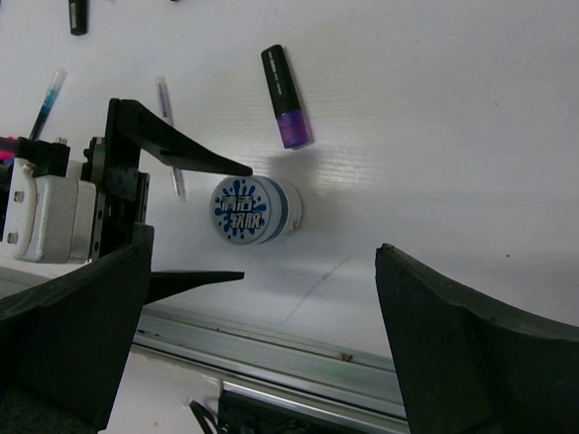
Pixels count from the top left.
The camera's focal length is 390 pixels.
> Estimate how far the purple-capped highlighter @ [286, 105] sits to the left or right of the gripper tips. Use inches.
Roughly 0.5 inches to the right for the purple-capped highlighter @ [286, 105].
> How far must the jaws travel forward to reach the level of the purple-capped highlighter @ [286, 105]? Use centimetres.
Looks like 23.8 centimetres.
